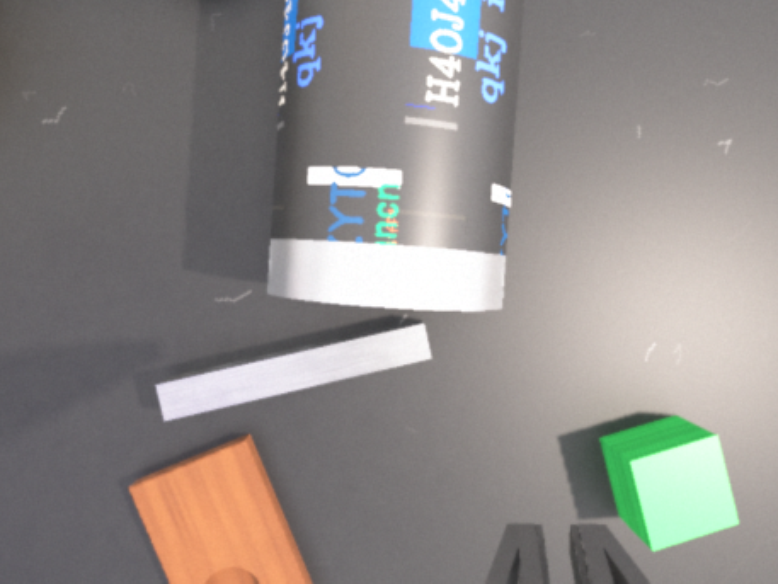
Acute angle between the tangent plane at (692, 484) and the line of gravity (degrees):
90
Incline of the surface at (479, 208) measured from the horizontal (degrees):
40
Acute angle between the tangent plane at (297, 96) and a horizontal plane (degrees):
54
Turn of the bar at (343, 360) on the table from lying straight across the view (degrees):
12
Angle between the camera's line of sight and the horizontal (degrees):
87
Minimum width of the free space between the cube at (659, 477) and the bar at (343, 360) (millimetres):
69
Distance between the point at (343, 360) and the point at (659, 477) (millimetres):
106
